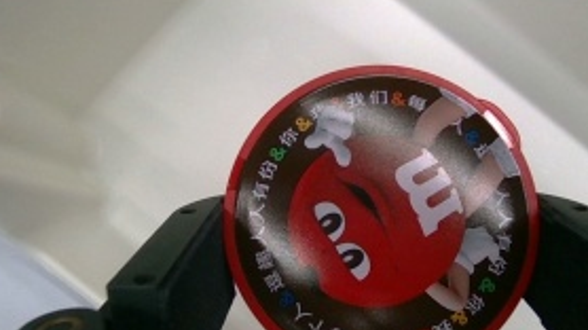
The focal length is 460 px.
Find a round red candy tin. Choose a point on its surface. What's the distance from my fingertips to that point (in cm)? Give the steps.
Where the fingertips would meet: pixel (376, 219), depth ≈ 11.2 cm
Round red candy tin: pixel (381, 223), depth ≈ 8.9 cm
Forward = object depth − fingertip depth = 8.9 − 11.2 = -2.3 cm
Right of the fingertips ≈ -0.1 cm
Down from the fingertips ≈ -0.1 cm
Total distance = √(forward² + right² + down²) = √((-2.3)² + (-0.1)² + (-0.1)²) = 2.3 cm
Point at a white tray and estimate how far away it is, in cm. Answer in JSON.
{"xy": [98, 58], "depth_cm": 17.6}
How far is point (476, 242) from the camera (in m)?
0.088
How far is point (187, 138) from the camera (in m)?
0.194
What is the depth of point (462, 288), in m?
0.088
